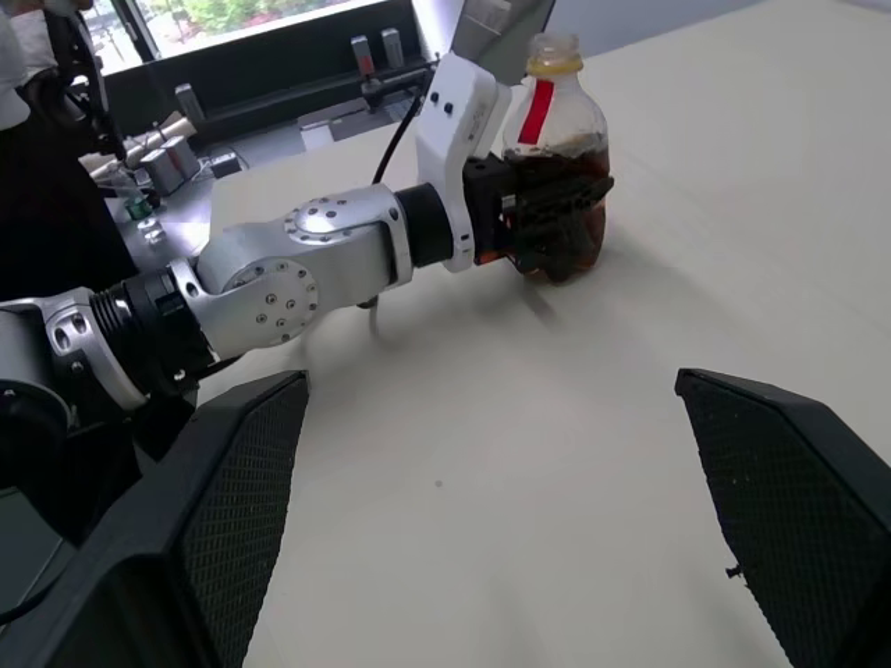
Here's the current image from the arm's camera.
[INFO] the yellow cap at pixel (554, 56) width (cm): 2.9
